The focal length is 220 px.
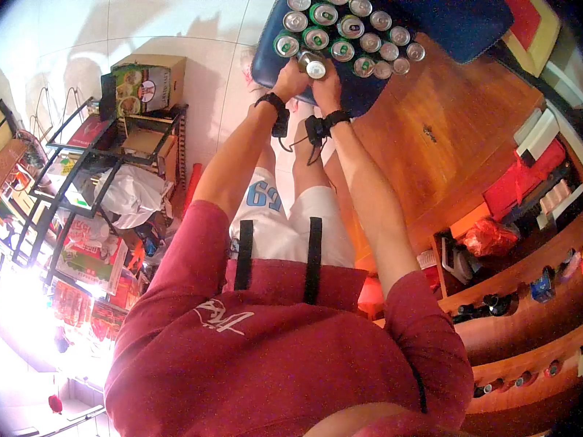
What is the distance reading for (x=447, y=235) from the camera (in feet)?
2.167

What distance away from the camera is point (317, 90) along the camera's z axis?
0.431 metres

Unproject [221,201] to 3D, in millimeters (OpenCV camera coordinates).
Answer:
(-101, -25, 314)

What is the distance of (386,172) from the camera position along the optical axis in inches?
31.90

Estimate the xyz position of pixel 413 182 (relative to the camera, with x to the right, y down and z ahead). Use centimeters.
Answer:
(41.5, -12.0, 66.9)

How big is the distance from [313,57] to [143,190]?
0.822 m

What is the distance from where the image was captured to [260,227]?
0.536m

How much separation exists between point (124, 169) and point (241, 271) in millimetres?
750

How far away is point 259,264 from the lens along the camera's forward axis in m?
0.496

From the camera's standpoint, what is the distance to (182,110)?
1026mm

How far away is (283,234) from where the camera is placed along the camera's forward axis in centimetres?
53.4

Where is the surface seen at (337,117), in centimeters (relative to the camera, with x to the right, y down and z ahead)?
(9.9, -21.3, 43.1)

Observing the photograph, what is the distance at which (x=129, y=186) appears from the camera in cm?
75.6

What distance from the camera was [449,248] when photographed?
25.59 inches

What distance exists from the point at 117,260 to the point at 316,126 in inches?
39.42
